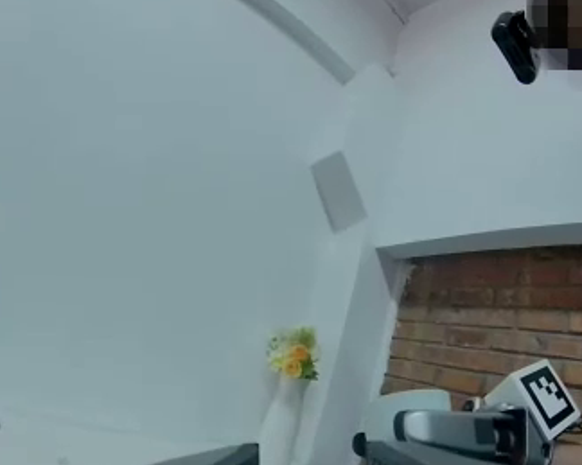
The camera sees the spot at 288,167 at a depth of 83 centimetres.
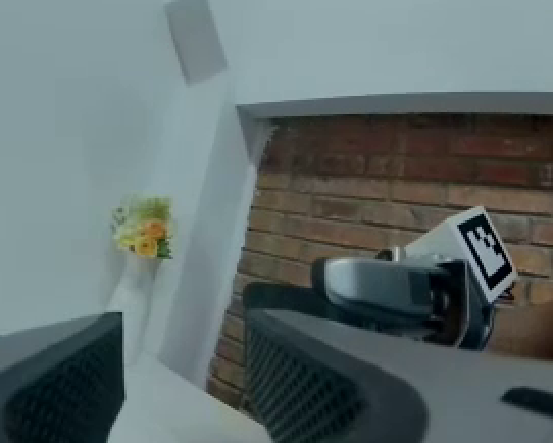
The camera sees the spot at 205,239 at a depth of 70 centimetres.
